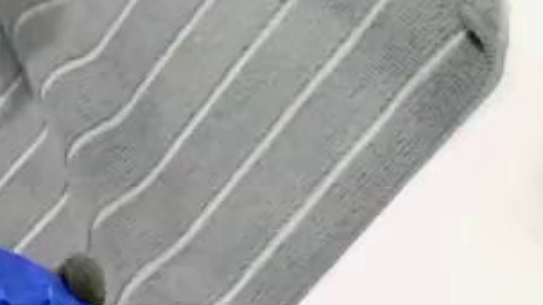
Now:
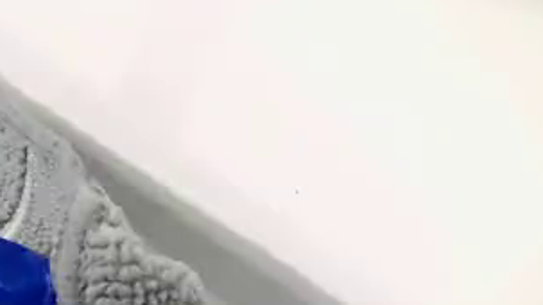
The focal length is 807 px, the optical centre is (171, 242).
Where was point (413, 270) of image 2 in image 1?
[541, 70]
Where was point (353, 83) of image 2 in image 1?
out of view
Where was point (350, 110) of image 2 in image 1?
out of view
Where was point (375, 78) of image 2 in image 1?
out of view
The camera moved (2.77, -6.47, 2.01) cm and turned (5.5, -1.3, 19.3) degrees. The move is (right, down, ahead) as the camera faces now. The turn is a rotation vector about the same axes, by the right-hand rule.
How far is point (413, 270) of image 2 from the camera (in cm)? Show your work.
Match in image 1: (541, 70)
Lens distortion: small
Corrected for the turn = (541, 70) rotated by (-5.5, 1.3, -19.3) degrees = (490, 34)
Parallax in y = 34 - 270 = -236 px
Pixels from centre = 34 - 242 = -208 px
Depth = (focal length * move down - pixels from centre * move ahead) / parallax = (807 * (-6.47) - (-208) * 2.01) / (-236) = (-5221.29 - (-418.08)) / (-236) = -4803.21 / (-236) = 20.4 cm
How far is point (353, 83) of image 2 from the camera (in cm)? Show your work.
Match in image 1: out of view, so can't triangulate
Estimated depth ~ 21.5 cm
